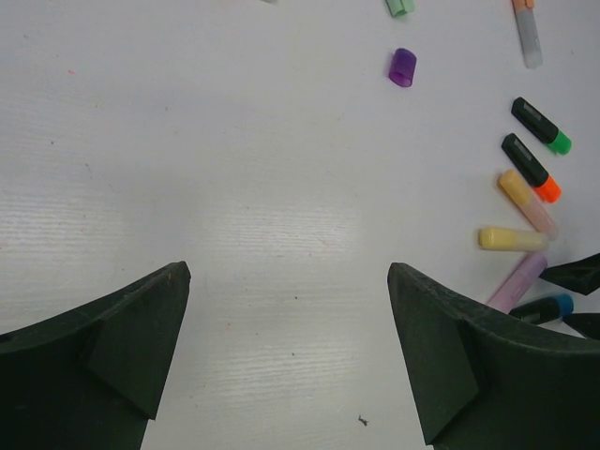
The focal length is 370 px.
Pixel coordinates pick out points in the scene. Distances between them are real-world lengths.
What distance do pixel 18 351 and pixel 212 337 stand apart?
0.208 m

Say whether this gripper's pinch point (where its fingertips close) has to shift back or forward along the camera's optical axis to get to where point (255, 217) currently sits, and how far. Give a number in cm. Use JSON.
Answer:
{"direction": "forward", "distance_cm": 13.9}

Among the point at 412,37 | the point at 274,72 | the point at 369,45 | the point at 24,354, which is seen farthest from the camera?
the point at 412,37

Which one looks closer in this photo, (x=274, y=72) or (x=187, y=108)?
(x=187, y=108)

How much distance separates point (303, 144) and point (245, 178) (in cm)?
6.2

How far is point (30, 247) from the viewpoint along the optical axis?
221mm

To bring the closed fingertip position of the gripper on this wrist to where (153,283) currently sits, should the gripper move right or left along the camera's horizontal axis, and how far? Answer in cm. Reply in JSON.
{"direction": "left", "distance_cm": 4.3}

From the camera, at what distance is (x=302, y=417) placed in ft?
0.950

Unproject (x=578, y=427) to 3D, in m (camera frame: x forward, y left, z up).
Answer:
(0.053, -0.041, -0.029)

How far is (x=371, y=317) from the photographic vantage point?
0.330 metres

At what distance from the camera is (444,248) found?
379 mm

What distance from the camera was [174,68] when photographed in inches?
10.68

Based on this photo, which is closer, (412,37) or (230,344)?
(230,344)

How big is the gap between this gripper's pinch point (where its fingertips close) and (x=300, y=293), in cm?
15.4

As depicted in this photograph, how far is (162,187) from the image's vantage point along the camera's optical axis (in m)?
0.260

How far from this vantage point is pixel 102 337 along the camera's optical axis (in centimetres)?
8.8

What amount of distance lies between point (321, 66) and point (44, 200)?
0.244 m

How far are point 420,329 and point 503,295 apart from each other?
345 mm

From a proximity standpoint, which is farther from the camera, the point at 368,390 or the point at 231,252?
the point at 368,390

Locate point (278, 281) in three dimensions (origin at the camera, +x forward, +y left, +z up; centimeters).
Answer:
(29.3, 1.9, -4.1)

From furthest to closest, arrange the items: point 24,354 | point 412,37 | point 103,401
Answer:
point 412,37
point 103,401
point 24,354

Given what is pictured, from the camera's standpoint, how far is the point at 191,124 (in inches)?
10.75

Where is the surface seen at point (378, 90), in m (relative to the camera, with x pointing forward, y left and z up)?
(0.359, -0.074, 0.138)

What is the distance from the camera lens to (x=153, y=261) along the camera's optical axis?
0.252 metres

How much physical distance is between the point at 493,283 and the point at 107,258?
1.261 ft

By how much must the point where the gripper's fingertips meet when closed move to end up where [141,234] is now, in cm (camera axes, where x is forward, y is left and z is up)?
(10.1, 10.5, 1.3)

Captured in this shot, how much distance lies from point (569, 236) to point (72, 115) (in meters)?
0.574
